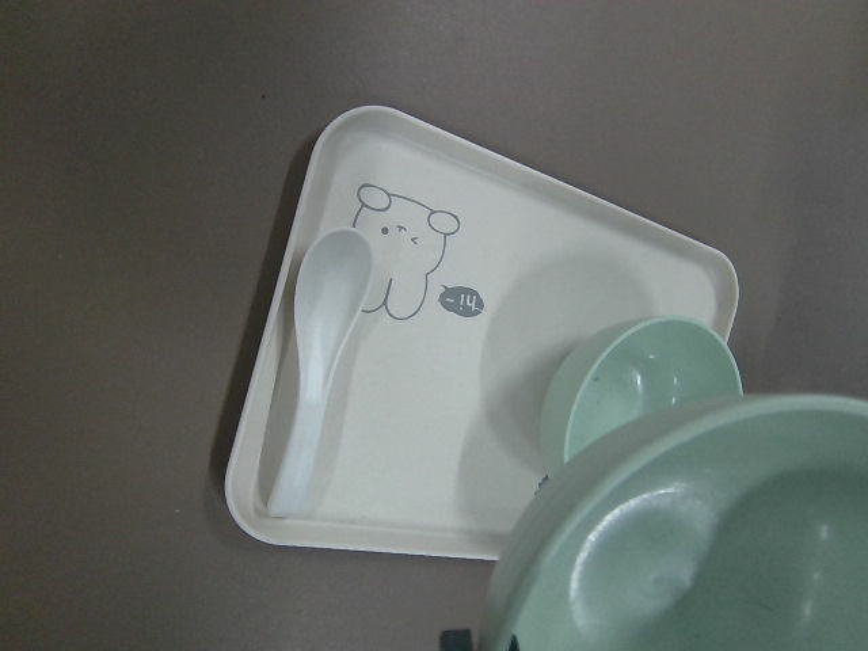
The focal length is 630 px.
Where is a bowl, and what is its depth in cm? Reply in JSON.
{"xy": [638, 369], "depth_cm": 39.1}
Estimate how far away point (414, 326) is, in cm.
33.7
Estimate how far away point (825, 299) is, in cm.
49.5
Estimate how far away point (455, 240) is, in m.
0.34
